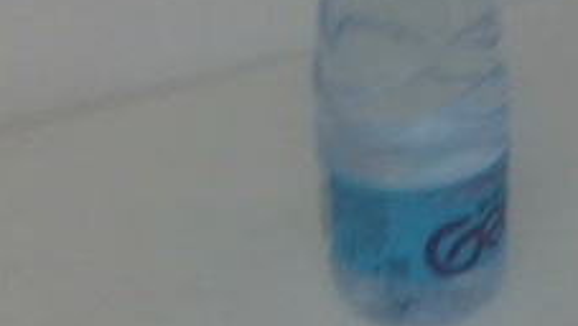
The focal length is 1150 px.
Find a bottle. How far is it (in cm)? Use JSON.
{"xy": [406, 59], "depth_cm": 34.9}
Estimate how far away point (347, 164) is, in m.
0.370
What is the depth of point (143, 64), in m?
0.571
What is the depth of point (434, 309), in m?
0.401
